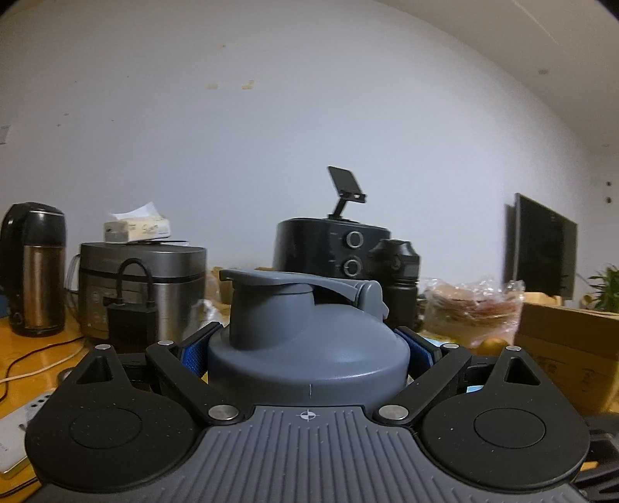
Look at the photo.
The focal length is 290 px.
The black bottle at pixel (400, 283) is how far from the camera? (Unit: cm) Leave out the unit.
33.9

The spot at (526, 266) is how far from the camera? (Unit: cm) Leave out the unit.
121.5

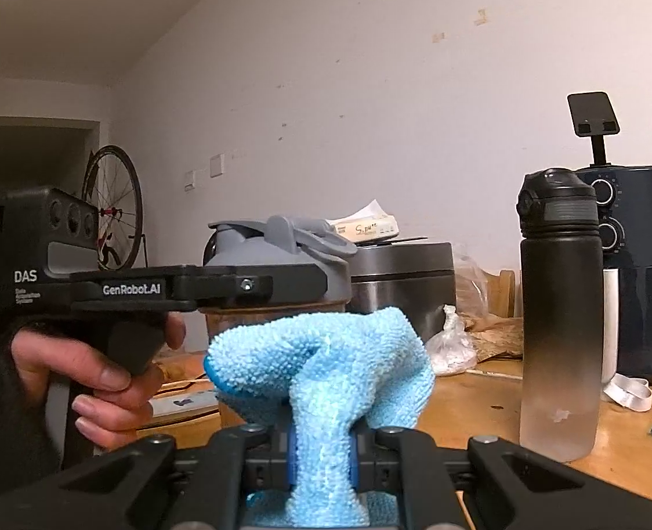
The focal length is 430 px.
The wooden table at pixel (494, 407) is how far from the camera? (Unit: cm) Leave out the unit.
47.2

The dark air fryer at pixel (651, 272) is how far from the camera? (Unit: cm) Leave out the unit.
44.3

